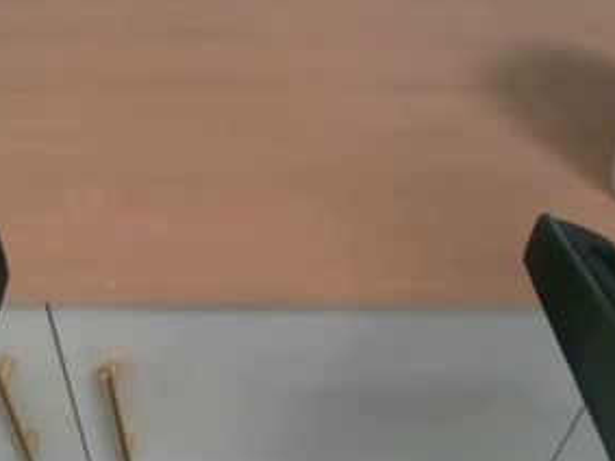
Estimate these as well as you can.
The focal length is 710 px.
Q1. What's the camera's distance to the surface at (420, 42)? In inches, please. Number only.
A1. 28.9

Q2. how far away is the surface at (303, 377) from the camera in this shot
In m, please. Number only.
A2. 0.524

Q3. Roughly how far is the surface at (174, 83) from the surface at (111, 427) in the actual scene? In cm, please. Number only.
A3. 30.9

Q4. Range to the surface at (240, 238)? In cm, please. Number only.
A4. 47.8

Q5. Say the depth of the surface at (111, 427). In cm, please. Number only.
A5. 51.1

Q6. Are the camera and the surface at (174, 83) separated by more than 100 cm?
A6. no

